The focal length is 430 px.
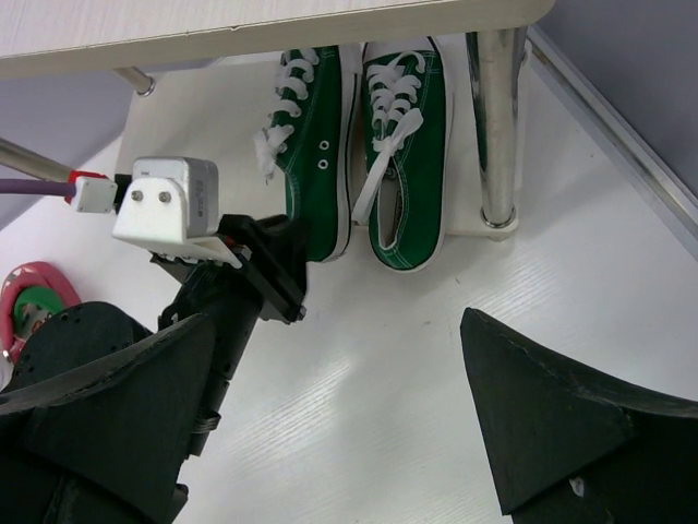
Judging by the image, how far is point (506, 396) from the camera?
10.5 cm

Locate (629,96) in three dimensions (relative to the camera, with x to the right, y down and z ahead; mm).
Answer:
(292, -176, 447)

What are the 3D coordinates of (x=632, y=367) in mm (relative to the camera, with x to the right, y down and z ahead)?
(260, 95, 395)

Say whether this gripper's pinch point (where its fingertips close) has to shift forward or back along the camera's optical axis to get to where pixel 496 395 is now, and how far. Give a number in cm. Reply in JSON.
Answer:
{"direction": "back", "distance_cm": 3.6}

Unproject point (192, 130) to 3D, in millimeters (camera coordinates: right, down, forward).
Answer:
(-197, -167, 532)

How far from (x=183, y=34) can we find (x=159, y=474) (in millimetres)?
161

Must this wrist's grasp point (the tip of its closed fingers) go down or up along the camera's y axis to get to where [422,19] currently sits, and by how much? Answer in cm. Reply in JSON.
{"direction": "up", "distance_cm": 10.6}

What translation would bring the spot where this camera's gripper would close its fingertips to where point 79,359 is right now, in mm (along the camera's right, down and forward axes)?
(-117, 23, 42)

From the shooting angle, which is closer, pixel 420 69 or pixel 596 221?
pixel 420 69

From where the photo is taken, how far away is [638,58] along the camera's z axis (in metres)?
0.416

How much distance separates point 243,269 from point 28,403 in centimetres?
20.5

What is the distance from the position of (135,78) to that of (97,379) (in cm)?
57.7

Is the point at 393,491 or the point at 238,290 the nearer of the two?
the point at 238,290

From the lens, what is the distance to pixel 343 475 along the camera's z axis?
457 mm

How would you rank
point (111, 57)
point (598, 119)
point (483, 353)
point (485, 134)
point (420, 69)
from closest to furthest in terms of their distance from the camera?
point (483, 353), point (111, 57), point (485, 134), point (420, 69), point (598, 119)

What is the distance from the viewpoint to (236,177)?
49.6 cm

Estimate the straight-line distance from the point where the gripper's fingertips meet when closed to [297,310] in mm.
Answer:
187

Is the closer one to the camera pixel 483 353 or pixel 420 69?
pixel 483 353

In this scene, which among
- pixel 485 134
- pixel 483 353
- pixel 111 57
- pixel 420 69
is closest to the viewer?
pixel 483 353

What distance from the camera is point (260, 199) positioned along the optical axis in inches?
18.88

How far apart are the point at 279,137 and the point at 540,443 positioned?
1.122 ft

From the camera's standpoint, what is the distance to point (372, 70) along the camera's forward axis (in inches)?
16.10

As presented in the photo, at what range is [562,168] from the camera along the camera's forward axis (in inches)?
17.73

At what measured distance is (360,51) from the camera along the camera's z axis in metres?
0.419

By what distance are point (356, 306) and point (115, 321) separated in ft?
1.026

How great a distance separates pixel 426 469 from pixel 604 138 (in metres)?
0.390

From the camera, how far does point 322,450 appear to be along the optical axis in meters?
0.469
